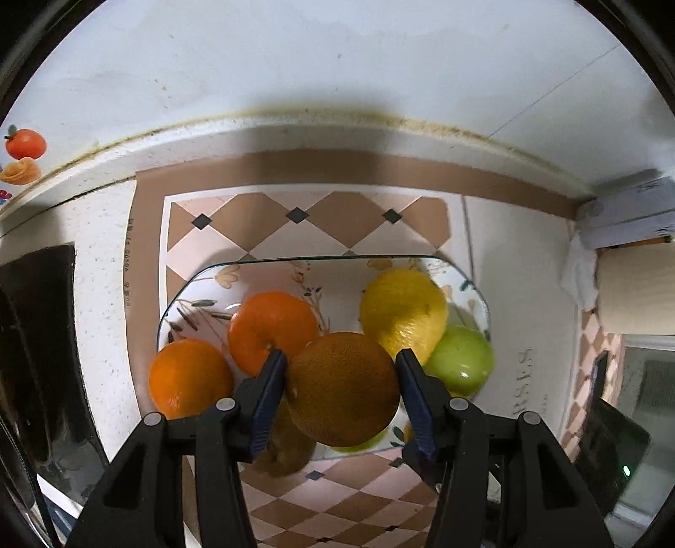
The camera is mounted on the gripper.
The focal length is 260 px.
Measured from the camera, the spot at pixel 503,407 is 0.239 meters away.
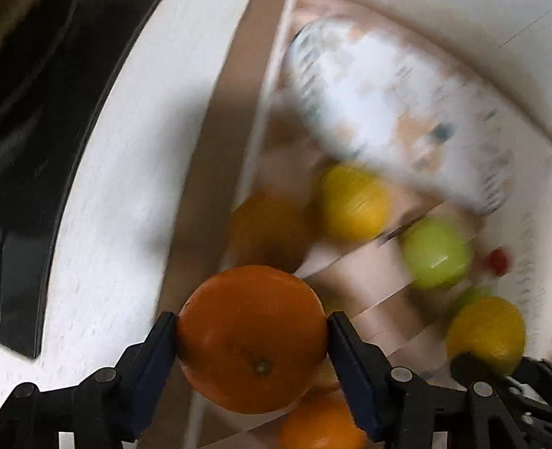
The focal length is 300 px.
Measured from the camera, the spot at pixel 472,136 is 0.288 meters away.
